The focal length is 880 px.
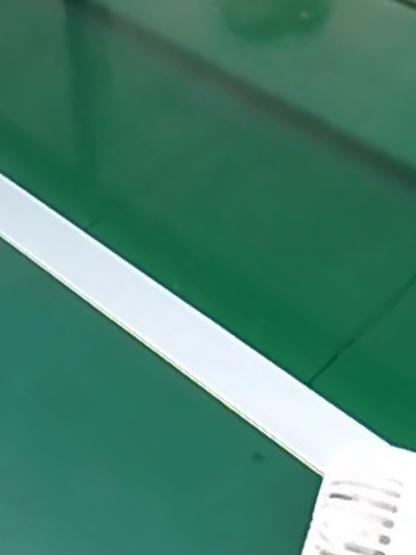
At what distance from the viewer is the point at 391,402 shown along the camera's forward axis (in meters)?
0.519

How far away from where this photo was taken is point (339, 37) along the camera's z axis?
183.5 centimetres

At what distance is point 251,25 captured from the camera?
5.279 ft

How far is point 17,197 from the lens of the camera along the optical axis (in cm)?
43.9

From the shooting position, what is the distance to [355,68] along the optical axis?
192.1 cm

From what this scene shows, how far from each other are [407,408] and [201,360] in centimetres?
16.6

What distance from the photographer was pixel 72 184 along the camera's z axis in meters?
1.321

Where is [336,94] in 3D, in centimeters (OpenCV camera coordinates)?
(26.9, -38.1, 191.5)

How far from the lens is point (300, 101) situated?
184.0cm

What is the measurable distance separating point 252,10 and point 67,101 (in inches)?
20.75

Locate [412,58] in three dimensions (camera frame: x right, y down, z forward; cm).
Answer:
(43.3, -46.2, 196.4)

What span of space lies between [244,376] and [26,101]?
2.579ft

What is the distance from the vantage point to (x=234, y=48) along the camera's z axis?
162.5cm

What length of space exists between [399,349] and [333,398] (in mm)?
47

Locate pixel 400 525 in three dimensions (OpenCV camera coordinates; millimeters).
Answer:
(73, 95, 331)

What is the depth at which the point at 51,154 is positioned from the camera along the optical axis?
4.052ft
